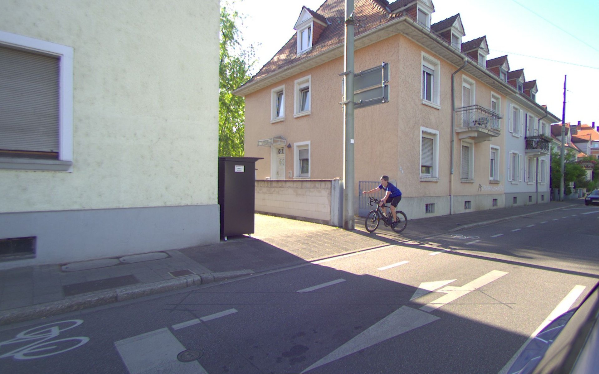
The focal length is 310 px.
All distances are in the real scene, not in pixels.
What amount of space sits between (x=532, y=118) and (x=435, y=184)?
1737 cm

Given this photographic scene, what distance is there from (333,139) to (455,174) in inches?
245

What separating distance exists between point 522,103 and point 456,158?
11.7m

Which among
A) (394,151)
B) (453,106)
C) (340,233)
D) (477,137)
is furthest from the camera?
(477,137)

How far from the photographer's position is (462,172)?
52.0ft

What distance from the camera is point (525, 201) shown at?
22.9 meters

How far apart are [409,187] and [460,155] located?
5045 millimetres

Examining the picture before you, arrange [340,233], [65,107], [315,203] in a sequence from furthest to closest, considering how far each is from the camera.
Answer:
[315,203] > [340,233] > [65,107]

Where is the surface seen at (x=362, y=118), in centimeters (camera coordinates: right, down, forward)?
(291, -270, 1344)

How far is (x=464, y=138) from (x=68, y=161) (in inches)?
657

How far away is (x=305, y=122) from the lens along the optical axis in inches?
640

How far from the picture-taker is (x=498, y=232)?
9834mm

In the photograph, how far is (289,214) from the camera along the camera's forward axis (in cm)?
1175

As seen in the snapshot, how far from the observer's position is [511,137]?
20744 mm

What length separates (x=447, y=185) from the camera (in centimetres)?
1483

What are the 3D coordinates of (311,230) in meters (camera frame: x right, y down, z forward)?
(0.45, 1.31, 8.89)

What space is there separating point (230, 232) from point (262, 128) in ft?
41.7

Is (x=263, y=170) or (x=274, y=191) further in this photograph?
(x=263, y=170)

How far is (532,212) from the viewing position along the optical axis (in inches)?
667

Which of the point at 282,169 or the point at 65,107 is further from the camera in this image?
the point at 282,169

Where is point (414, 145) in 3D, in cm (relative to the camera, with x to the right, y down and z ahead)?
(492, -154, 1285)

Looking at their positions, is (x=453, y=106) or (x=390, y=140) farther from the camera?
(x=453, y=106)

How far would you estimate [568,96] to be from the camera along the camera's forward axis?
30.7 metres
